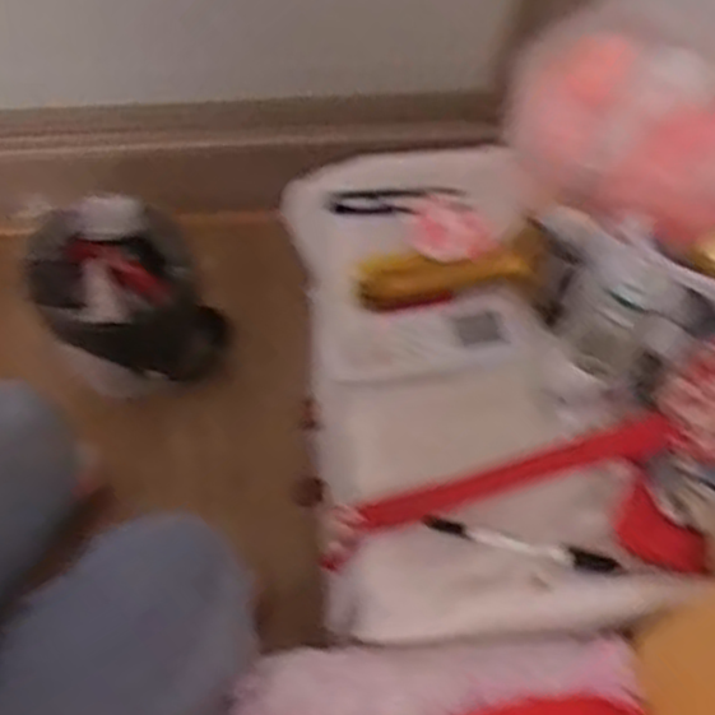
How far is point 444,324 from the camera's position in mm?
787

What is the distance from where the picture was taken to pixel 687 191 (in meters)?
0.748

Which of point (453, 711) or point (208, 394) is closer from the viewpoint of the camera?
point (453, 711)

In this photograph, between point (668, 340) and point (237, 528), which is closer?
point (668, 340)

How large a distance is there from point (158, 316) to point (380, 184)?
1.347 ft

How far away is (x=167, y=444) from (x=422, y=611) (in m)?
0.699

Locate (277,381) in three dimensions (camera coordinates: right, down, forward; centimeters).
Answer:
(-11.0, 3.4, 131.4)

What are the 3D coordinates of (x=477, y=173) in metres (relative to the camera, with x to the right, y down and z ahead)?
(0.104, -0.159, 0.877)

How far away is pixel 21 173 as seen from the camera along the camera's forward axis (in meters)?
1.252

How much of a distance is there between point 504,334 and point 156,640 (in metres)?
0.362

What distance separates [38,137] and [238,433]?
1.513 ft

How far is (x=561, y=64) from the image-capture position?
80.3cm

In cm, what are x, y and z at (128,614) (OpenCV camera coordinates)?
(-15.3, 17.1, 62.4)

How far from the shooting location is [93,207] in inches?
45.55

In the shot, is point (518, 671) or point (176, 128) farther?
point (176, 128)

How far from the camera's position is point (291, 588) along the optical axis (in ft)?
4.190

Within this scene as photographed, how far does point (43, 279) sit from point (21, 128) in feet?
0.652

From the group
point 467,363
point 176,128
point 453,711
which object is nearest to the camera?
point 453,711

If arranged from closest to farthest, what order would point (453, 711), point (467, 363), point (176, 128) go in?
1. point (453, 711)
2. point (467, 363)
3. point (176, 128)

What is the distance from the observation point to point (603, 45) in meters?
0.803

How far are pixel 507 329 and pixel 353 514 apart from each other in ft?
0.661

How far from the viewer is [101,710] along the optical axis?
1.985ft

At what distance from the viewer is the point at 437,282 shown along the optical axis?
2.656 ft
